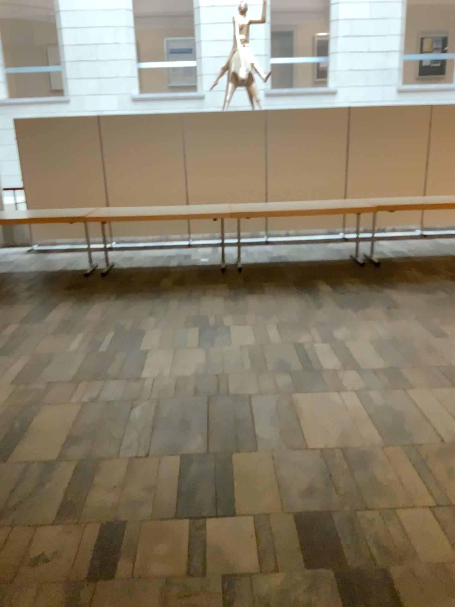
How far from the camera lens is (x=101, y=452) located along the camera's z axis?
8.57ft

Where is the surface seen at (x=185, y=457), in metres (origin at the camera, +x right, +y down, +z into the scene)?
(-0.22, 0.79, 2.56)

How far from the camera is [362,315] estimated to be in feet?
14.9

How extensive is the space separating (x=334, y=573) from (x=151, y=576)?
2.19ft

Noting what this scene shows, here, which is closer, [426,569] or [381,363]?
[426,569]

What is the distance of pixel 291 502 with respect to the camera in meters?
2.22

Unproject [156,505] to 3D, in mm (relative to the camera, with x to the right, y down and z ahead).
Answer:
(-317, 894, 2232)

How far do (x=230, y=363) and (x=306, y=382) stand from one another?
596 mm

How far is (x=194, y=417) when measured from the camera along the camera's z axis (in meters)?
2.93

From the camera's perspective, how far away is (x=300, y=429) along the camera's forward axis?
278 cm

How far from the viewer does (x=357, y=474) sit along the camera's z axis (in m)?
2.39

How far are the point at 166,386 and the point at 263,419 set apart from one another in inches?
29.6

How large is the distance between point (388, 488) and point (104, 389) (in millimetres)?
1856

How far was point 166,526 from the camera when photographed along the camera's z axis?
2.10 meters

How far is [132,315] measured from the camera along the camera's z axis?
4.74m

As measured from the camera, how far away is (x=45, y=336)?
4.25 m

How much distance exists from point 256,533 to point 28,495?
1.06 m

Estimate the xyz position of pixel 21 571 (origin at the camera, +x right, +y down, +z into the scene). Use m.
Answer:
(-0.78, 1.01, 1.90)

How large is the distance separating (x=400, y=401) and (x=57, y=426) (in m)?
2.01
